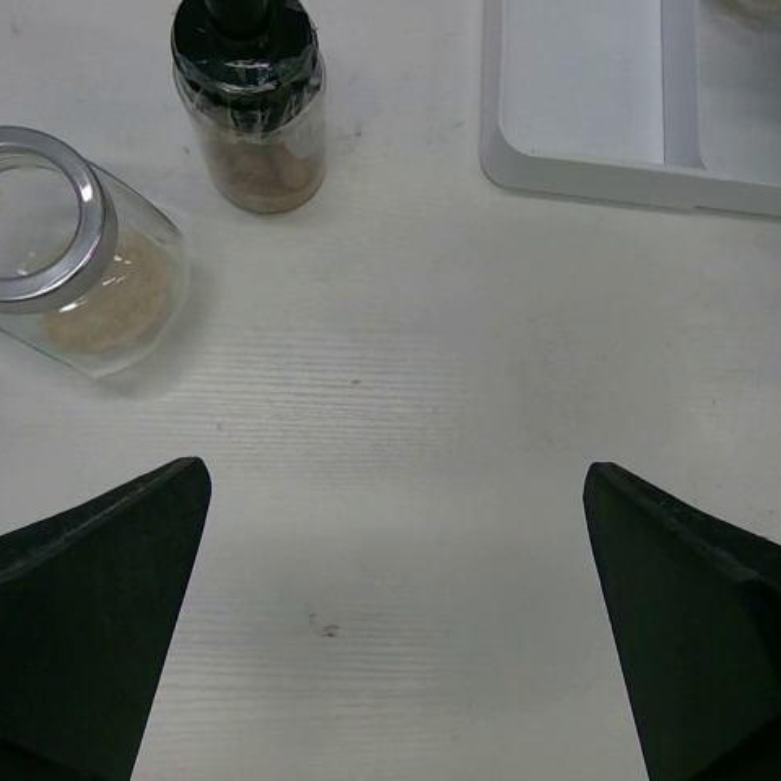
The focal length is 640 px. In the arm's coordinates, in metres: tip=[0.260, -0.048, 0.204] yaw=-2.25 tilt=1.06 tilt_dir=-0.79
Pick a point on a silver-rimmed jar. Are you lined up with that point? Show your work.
Silver-rimmed jar: at (23, 231)
Going straight down, the gripper lands at: (344, 493)
Gap right in the picture ≈ -0.125 m
Gap up in the picture ≈ 0.092 m
Picture right, in the arm's axes = (cos(yaw), sin(yaw)) = (cos(-2.25), sin(-2.25)) = (-0.628, -0.778)
Picture up, in the arm's axes = (-sin(yaw), cos(yaw)) = (0.778, -0.628)
Move = gap right × picture right + gap up × picture up = -0.125 × (-0.628, -0.778) + 0.092 × (0.778, -0.628) = (0.150, 0.039) m
New position = tip + move = (0.260, -0.048) + (0.150, 0.039) = (0.410, -0.009) m
Distance to move = √(0.150² + 0.039²) = 0.155 m
Lined up (within 0.02 m)? 0.155 ≥ 0.02, so no
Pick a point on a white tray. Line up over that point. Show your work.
White tray: at (671, 104)
Going straight down, the gripper lands at: (344, 493)
Gap right in the picture ≈ 0.195 m
Gap up in the picture ≈ 0.238 m
Picture right, in the arm's axes = (cos(yaw), sin(yaw)) = (cos(-2.25), sin(-2.25)) = (-0.628, -0.778)
Picture up, in the arm's axes = (-sin(yaw), cos(yaw)) = (0.778, -0.628)
Move = gap right × picture right + gap up × picture up = 0.195 × (-0.628, -0.778) + 0.238 × (0.778, -0.628) = (0.063, -0.301) m
New position = tip + move = (0.260, -0.048) + (0.063, -0.301) = (0.323, -0.349) m
Distance to move = √(0.063² + (-0.301)²) = 0.308 m
Lined up to begin with (within 0.02 m)? 0.308 ≥ 0.02, so no
